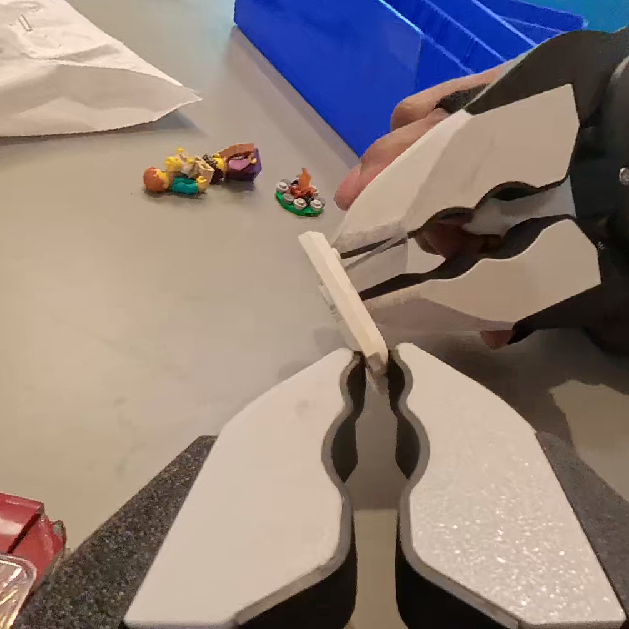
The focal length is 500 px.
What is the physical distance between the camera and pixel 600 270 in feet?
0.56

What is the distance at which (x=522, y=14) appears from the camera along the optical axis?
30.86 inches

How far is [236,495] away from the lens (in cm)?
8.0

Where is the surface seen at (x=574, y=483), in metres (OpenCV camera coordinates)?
(0.043, 0.028, 0.076)

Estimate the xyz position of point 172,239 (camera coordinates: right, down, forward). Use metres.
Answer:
(-0.071, -0.035, 0.284)

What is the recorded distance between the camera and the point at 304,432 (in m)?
0.09

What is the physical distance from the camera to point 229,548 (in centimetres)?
7.1

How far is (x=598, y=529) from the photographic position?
0.219 feet

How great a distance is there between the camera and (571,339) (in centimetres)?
33.7

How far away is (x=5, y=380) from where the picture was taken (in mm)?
194

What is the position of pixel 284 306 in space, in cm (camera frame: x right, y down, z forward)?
(-1.4, -0.1, 27.1)

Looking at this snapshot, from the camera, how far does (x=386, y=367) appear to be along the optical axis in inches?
4.91
